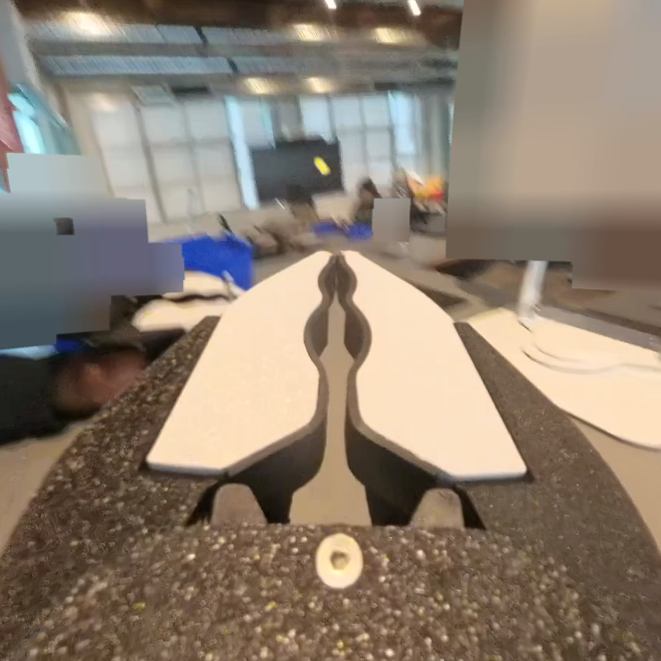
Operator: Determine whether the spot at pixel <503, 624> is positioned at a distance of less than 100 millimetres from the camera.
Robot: Yes.
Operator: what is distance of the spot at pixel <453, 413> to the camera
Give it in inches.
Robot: Its depth is about 2.9 inches.
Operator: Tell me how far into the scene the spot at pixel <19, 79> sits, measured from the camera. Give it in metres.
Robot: Depth: 3.326 metres.
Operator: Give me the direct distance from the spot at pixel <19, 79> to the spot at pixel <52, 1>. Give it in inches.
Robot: 36.9 inches or so.
